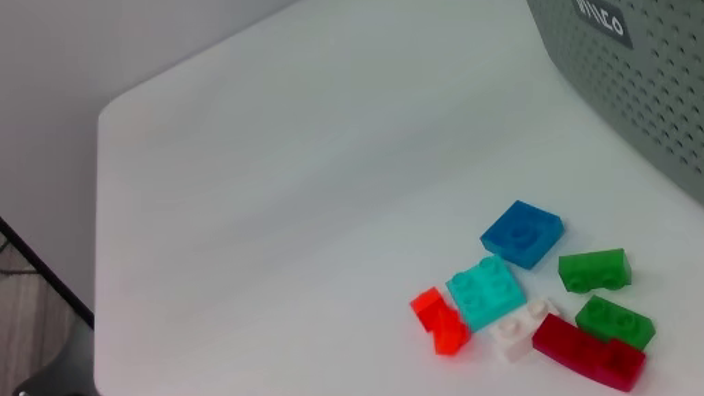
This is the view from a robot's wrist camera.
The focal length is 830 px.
Of the teal block at pixel <485, 291> or the red block at pixel <612, 363>, which would a left-moving sweep hit last?
A. the teal block B. the red block
-> A.
To hold on to the teal block at pixel <485, 291> with a single half-width crop, which side should I cut away, right or left?
A. left B. right
-> A.
If someone blew on the blue tile at pixel <522, 236> from the side facing away from the middle of the photo, which way would it drift in the image, right or left?
A. left B. right
-> A.
